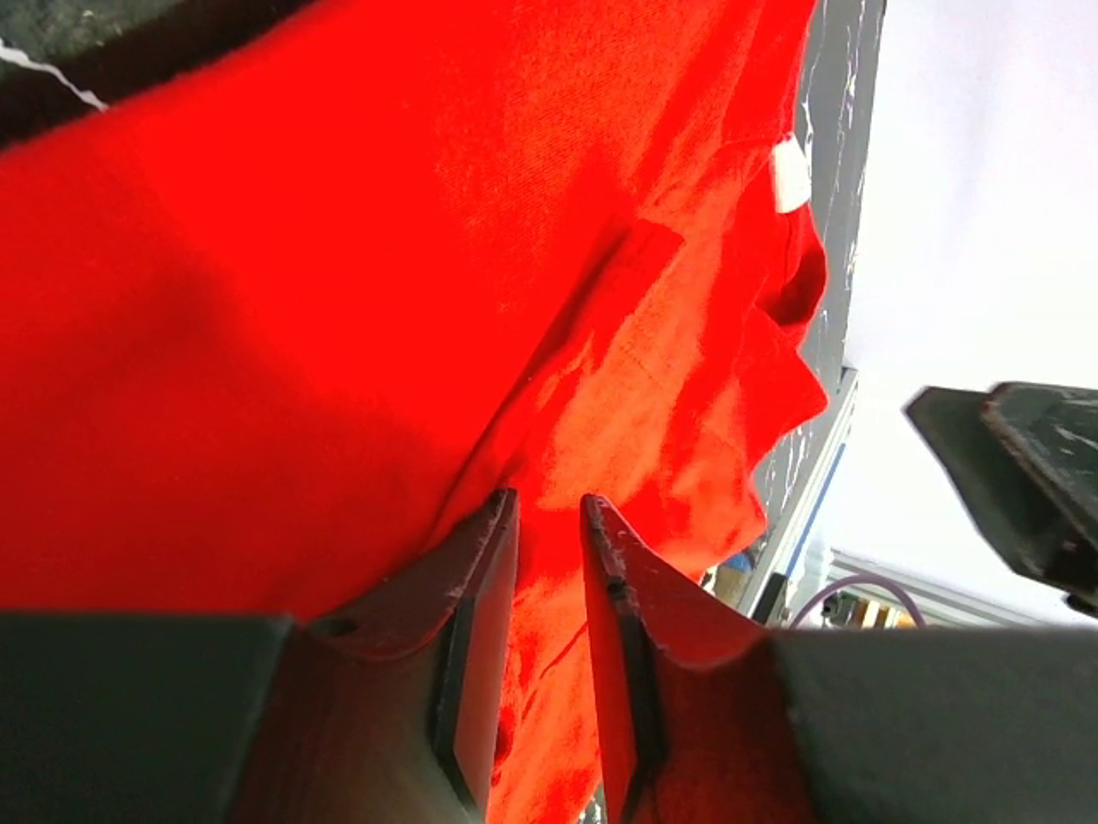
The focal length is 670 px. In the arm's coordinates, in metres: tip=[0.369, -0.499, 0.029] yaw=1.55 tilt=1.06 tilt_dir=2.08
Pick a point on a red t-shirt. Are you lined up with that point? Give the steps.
Red t-shirt: at (343, 256)
Where the gripper would land if lowered straight down: (530, 500)
Offset right in the picture ≈ -0.044 m
Offset up in the picture ≈ 0.060 m
Picture right, in the arm's axes = (cos(yaw), sin(yaw)) = (cos(1.55), sin(1.55)) = (0.021, 1.000)
Picture up, in the arm's axes = (-sin(yaw), cos(yaw)) = (-1.000, 0.021)
Move = offset right × picture right + offset up × picture up = -0.044 × (0.021, 1.000) + 0.060 × (-1.000, 0.021) = (-0.061, -0.043) m
Target = tip + move = (0.369, -0.499) + (-0.061, -0.043) = (0.308, -0.542) m
Length of the move = √((-0.061)² + (-0.043)²) = 0.075 m
Lined up (within 0.02 m)? 0.075 ≥ 0.02, so no
